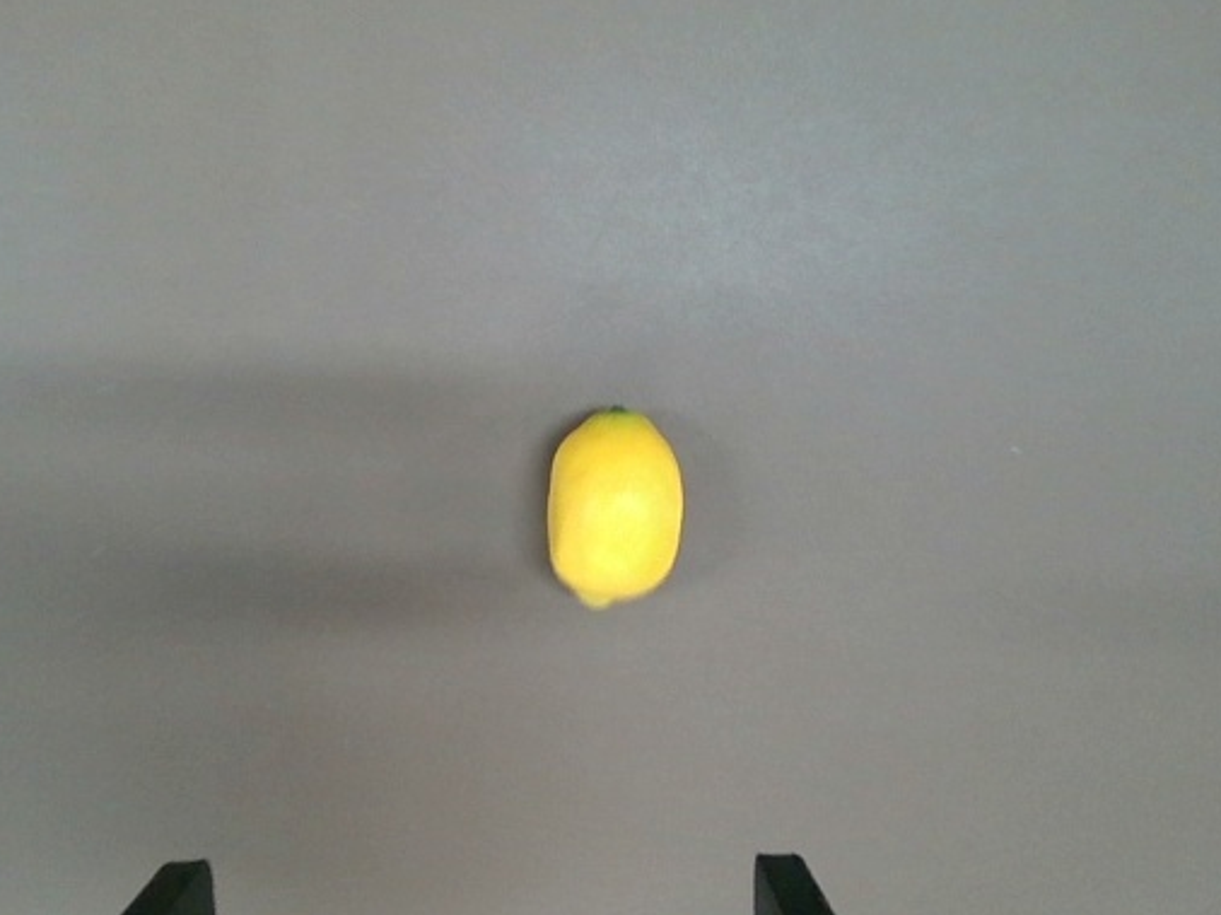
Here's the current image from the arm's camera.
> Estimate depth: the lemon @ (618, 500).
Close to 399 millimeters.
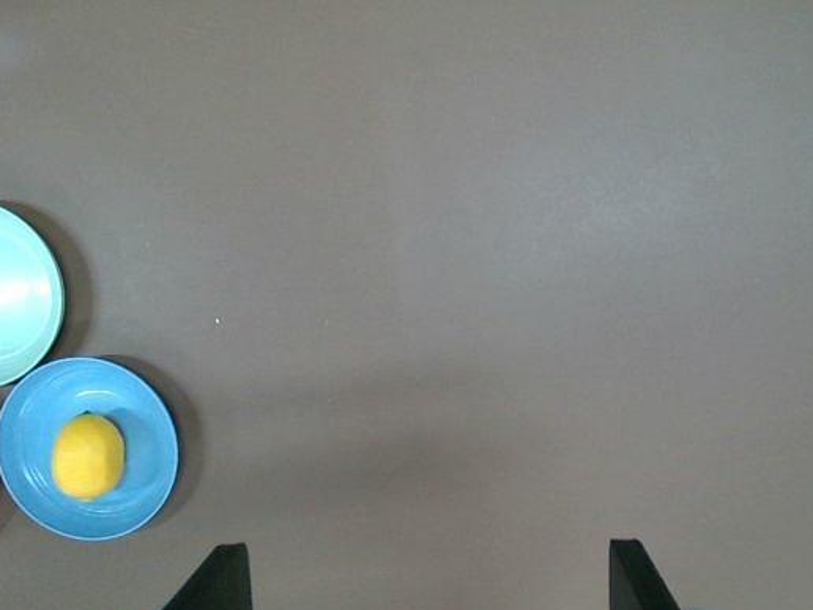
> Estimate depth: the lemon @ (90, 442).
Close to 602 millimeters.
